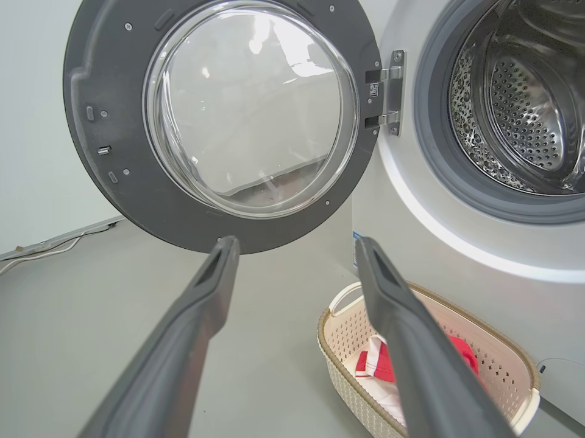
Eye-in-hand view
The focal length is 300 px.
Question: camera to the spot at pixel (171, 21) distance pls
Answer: About 32.3 centimetres from the camera.

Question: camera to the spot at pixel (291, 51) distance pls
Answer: About 35.0 centimetres from the camera.

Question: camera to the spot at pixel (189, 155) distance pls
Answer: About 36.7 centimetres from the camera.

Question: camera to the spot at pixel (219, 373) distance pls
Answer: About 57.7 centimetres from the camera.

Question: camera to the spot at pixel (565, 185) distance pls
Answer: About 65.1 centimetres from the camera.

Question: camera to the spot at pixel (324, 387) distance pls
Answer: About 54.1 centimetres from the camera.

